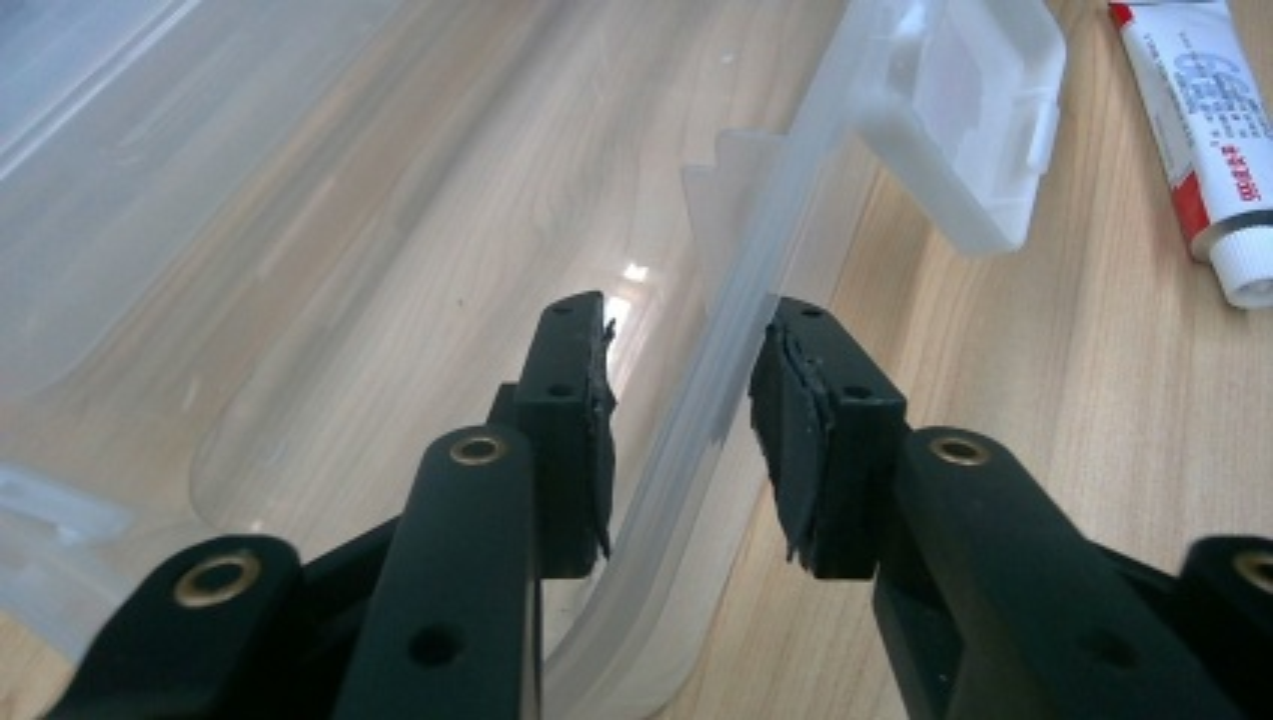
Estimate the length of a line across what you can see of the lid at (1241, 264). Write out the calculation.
Actual size ≈ 1.9 cm
Edges: (1241, 232), (1241, 307)
Size in the image = 307 − 232 = 75 px
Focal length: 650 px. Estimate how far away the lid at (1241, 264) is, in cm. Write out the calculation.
Distance = focal length × actual size / size in the image = 650 × 1.9 / 75 = 16.5 cm
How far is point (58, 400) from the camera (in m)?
0.240
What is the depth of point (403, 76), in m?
0.292
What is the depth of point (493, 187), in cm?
24.6
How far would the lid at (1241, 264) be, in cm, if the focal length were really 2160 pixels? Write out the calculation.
Distance = focal length × actual size / size in the image = 2160 × 1.9 / 75 = 54.7 cm
